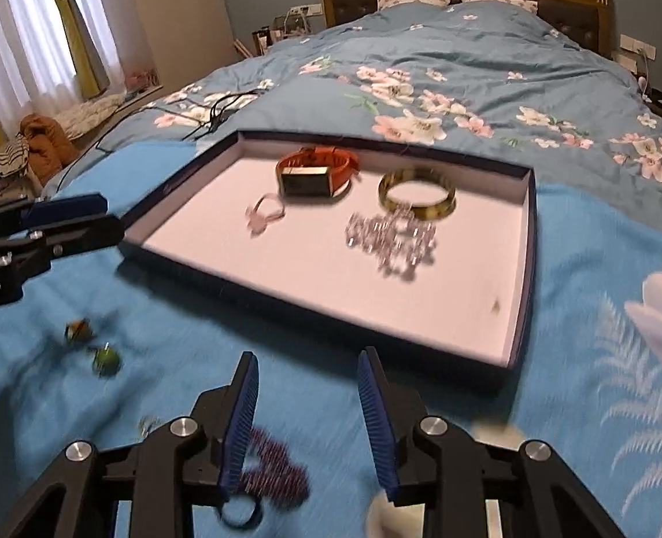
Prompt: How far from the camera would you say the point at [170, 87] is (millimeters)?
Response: 2149

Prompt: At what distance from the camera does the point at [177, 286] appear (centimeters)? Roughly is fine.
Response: 24

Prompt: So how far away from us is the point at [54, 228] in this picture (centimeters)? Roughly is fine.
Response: 14

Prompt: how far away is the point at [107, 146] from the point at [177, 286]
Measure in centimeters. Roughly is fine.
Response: 81

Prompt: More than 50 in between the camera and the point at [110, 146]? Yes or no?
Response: no

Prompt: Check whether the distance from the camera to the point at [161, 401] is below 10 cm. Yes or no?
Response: no

